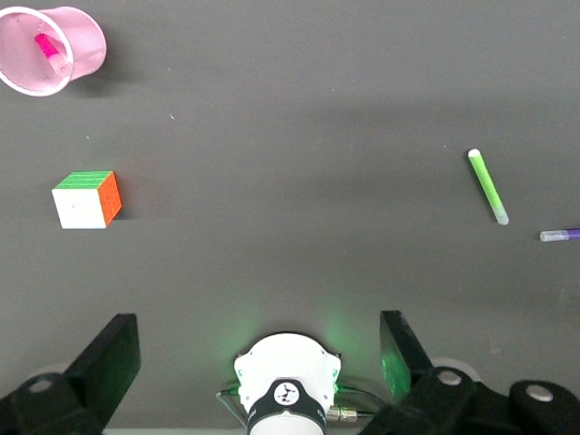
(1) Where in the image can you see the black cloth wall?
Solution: Black cloth wall not found
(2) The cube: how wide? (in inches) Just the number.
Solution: 3.4
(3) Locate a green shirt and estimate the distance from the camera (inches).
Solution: Not in the image
